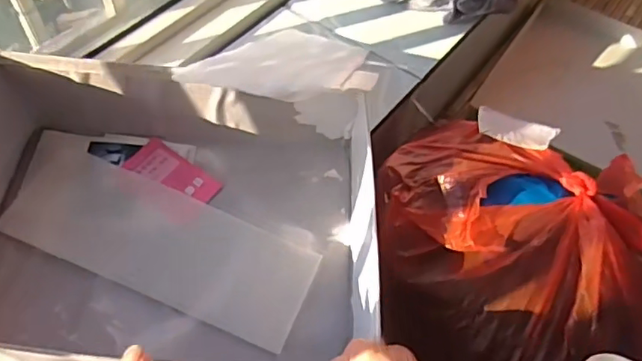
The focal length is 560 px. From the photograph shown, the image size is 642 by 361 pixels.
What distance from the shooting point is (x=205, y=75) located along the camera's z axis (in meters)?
0.438

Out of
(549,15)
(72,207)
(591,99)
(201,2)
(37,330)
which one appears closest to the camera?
(37,330)

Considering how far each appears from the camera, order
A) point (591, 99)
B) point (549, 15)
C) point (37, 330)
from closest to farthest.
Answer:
point (37, 330), point (591, 99), point (549, 15)

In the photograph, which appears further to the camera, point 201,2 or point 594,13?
point 594,13

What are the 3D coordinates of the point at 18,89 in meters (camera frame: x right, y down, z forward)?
(-0.263, -0.079, 0.501)

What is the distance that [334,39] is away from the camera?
67.6 cm

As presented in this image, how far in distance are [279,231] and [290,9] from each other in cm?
32.9

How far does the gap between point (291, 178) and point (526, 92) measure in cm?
46.8

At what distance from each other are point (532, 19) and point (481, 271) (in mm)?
633

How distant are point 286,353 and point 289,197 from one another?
14.1 centimetres

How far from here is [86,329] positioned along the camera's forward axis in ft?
1.477

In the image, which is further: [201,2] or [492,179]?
[201,2]

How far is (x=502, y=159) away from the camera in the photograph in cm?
48.7

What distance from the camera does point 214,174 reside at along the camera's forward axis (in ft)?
1.725

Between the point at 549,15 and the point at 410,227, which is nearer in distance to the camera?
the point at 410,227

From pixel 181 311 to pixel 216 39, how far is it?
328mm

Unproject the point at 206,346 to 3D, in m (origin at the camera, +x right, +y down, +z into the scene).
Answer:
(-0.091, 0.132, 0.454)

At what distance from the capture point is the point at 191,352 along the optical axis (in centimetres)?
45.2

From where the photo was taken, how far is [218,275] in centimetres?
48.2

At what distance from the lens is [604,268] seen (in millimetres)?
422

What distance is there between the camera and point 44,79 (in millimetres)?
511

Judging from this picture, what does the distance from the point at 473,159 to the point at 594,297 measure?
0.144m

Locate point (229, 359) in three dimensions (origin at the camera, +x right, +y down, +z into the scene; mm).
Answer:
(-72, 143, 452)
